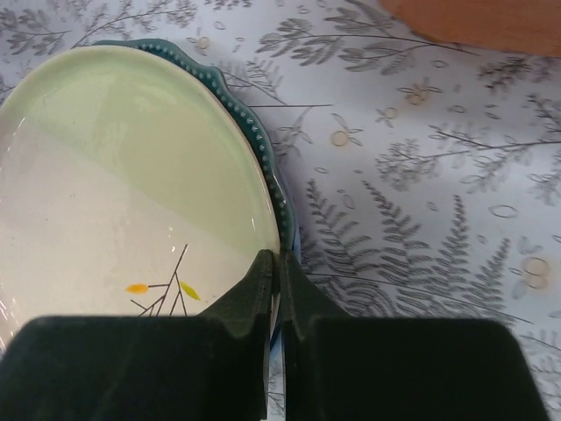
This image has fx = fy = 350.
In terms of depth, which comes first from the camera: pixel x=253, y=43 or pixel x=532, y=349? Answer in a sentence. From the camera's viewpoint, the closer of pixel x=253, y=43 and pixel x=532, y=349 is pixel x=532, y=349.
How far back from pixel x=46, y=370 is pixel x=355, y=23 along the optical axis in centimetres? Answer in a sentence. From the camera, pixel x=355, y=23 is more distant than pixel x=46, y=370 by 14.4 centimetres.
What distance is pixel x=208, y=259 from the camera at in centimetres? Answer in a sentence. From where the picture was taken, pixel x=208, y=259 is about 16.4 centimetres away.
